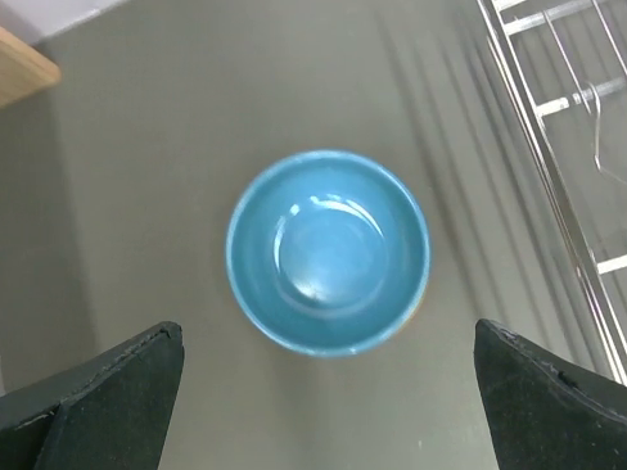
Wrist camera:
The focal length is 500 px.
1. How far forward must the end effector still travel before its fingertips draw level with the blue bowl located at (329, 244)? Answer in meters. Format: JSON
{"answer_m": 0.141}
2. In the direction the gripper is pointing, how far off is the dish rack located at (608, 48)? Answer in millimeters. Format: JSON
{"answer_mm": 257}
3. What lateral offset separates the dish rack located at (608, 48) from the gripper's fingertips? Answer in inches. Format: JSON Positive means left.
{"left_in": -7.6}
